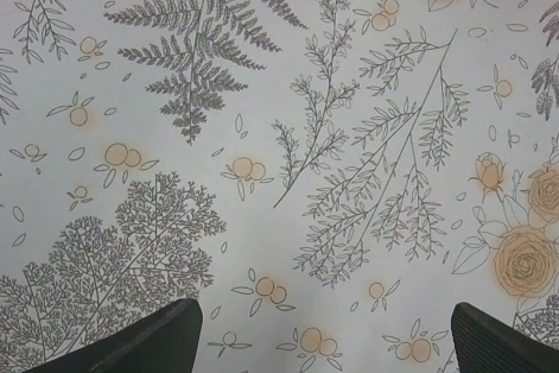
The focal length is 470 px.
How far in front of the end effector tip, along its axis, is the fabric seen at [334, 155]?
4.4 in
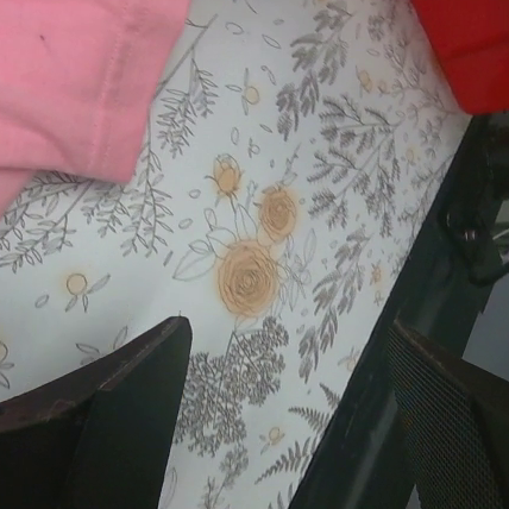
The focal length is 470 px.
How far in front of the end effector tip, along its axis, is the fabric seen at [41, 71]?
2.7 in
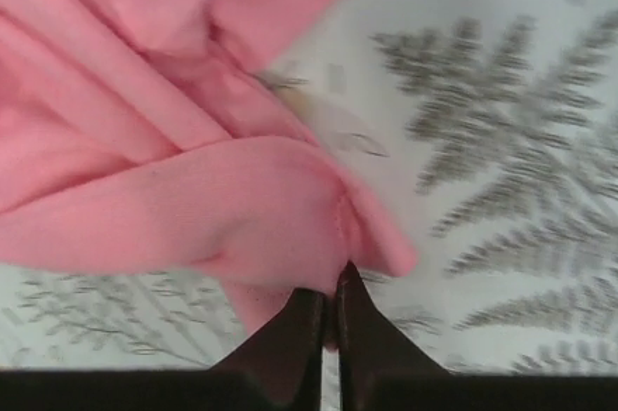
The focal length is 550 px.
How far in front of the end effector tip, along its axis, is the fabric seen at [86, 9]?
1.3 in
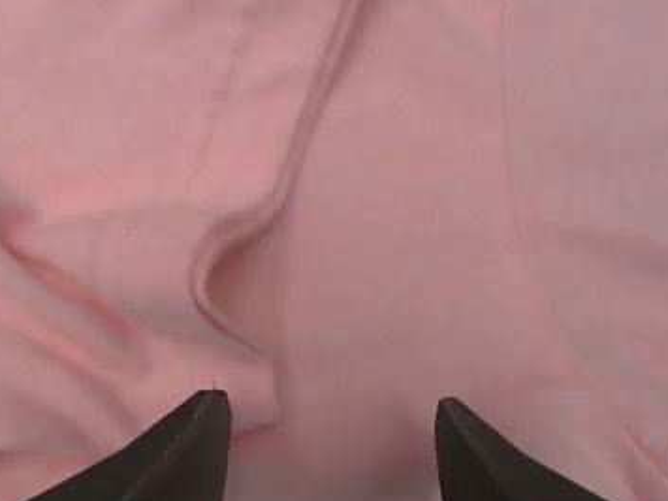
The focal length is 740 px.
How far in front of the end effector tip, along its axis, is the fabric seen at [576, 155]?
2.5 in
